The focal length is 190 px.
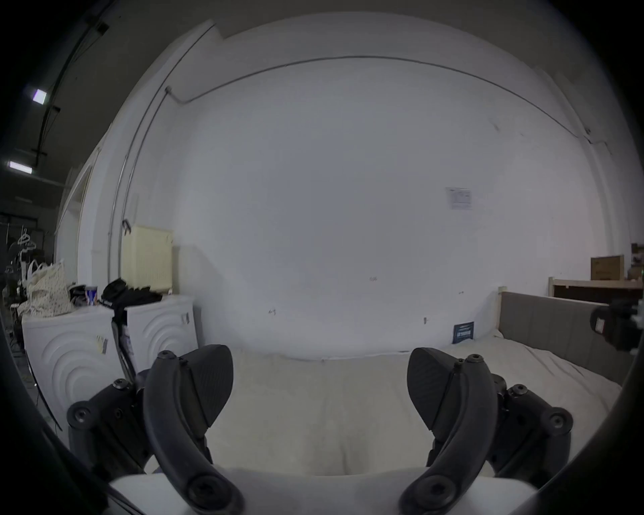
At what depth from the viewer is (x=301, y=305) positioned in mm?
1170

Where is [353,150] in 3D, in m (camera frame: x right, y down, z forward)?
(0.216, -0.748, 1.175)

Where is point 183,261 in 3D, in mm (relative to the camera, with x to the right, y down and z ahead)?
(-1156, 26, 1320)

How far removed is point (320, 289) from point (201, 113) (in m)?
2.180

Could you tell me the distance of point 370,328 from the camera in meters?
1.105

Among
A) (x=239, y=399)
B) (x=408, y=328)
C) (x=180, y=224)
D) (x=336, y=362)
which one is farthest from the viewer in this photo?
(x=180, y=224)

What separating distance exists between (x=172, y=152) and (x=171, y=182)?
1.336 feet

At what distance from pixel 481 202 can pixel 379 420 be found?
1479 millimetres

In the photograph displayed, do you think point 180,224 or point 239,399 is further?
point 180,224

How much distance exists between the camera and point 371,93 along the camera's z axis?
3.848 feet

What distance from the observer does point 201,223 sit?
4.294 ft

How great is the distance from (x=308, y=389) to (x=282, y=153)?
4.786ft

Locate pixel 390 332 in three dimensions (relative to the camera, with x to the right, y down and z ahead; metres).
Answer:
(0.422, 0.460, 1.087)

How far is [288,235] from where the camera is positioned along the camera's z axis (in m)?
1.205

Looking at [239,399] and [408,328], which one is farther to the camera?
[408,328]

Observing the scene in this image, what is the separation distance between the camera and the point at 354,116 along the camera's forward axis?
1.183 meters

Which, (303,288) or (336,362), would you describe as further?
(303,288)

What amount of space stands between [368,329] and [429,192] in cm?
98.0

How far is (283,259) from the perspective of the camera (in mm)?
1202

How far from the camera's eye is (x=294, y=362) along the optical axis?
38.12 inches

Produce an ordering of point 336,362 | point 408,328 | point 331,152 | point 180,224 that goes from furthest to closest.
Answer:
point 180,224, point 331,152, point 408,328, point 336,362

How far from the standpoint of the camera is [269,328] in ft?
3.897

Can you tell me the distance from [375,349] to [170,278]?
1562mm
